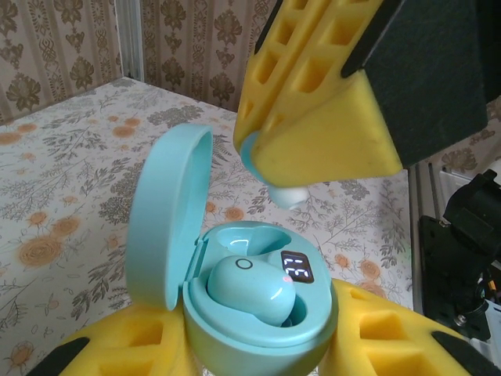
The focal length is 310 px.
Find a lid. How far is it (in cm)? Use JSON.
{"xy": [167, 211], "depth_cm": 5.3}
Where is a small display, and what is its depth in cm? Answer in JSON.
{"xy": [296, 266], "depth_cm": 8.6}
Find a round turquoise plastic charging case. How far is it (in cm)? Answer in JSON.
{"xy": [174, 172], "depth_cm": 5.6}
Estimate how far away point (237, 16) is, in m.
0.65
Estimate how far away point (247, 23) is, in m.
0.65
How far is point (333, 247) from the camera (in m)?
0.43
